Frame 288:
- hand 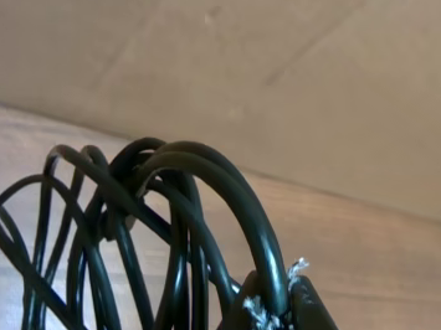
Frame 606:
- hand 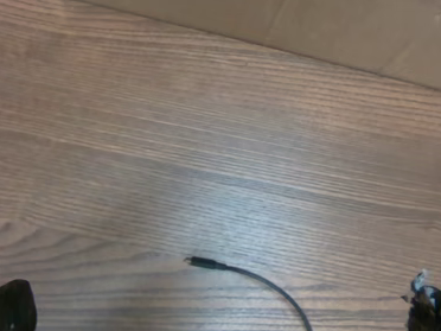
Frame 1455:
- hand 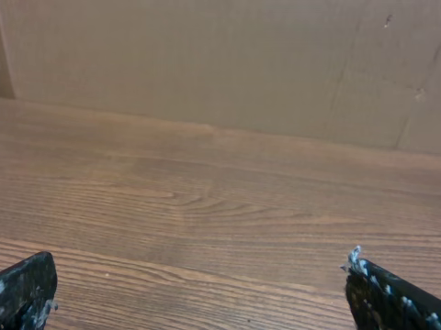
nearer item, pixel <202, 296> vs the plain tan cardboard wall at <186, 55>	pixel <202, 296>
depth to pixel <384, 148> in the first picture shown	55.4 cm
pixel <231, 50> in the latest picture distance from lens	54.9 cm
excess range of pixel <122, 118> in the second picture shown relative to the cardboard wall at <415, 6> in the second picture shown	6.1 cm
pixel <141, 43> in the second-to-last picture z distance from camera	43.8 cm
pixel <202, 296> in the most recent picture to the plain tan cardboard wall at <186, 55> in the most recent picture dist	43.8 cm
